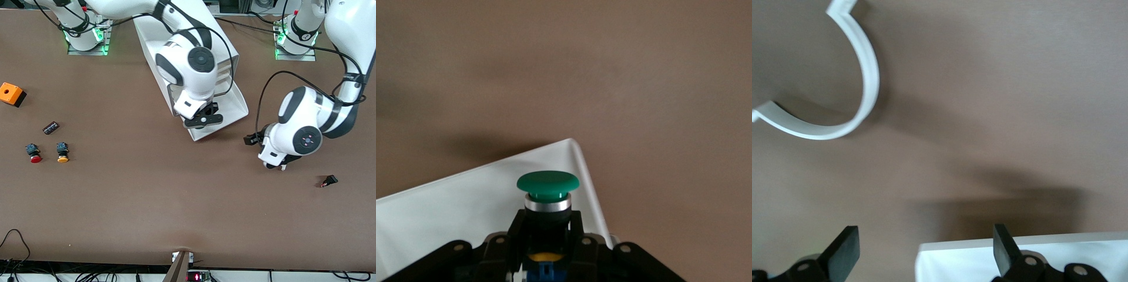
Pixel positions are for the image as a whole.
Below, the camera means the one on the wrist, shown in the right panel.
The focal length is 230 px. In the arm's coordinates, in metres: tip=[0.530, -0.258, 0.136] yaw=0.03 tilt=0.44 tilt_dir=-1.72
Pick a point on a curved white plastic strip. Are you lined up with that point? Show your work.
Curved white plastic strip: at (864, 76)
Going straight down, the gripper lands at: (942, 137)
Error right in the image ≈ -0.077 m
Error up in the image ≈ 0.080 m
Image right, in the arm's axes = (cos(yaw), sin(yaw)) = (cos(0.03), sin(0.03)) = (1.000, 0.030)
Image up, in the arm's axes = (-sin(yaw), cos(yaw)) = (-0.030, 1.000)
Move = error right * image right + error up * image up = -0.077 * (1.000, 0.030) + 0.080 * (-0.030, 1.000) = (-0.079, 0.078) m
Goal = tip + move = (0.530, -0.258) + (-0.079, 0.078) = (0.451, -0.180) m
Distance to move = sqrt((-0.079)^2 + 0.078^2) = 0.111 m
Lined up (within 0.02 m)? 0.111 >= 0.02, so no
